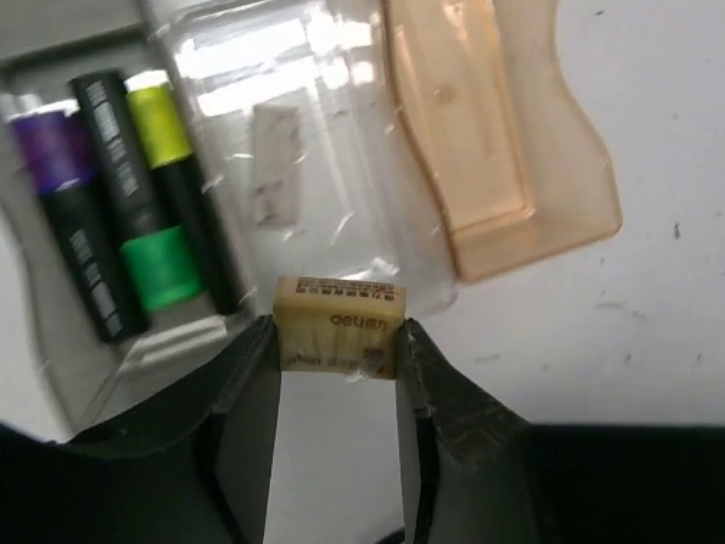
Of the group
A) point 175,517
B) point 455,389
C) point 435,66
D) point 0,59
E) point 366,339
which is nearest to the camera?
point 175,517

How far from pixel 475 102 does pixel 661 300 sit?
0.164m

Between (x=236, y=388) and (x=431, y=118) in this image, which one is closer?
(x=236, y=388)

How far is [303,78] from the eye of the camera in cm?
27.0

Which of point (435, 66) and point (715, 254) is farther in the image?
point (715, 254)

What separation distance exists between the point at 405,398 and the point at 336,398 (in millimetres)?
187

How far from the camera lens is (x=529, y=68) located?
0.964 feet

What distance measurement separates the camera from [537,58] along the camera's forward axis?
0.294 m

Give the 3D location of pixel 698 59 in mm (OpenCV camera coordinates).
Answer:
(190, -120, 315)

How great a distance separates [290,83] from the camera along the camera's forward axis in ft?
0.882

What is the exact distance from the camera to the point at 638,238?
12.77 inches

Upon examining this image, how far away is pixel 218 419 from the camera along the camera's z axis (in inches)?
3.32

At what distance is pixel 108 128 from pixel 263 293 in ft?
0.337

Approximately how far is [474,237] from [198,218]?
0.142m

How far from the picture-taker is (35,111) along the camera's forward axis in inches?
9.67

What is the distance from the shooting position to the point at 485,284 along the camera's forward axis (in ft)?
1.015

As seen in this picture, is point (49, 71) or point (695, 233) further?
point (695, 233)

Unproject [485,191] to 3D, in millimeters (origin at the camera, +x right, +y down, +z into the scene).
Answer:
(66, -43, 299)

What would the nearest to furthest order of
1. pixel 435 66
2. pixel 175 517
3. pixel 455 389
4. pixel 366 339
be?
pixel 175 517 → pixel 455 389 → pixel 366 339 → pixel 435 66

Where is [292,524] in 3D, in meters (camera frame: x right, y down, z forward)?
(-0.038, 0.137, 0.305)

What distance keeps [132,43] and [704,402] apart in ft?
1.255

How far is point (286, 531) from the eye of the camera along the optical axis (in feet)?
1.000

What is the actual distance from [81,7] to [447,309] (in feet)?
0.716
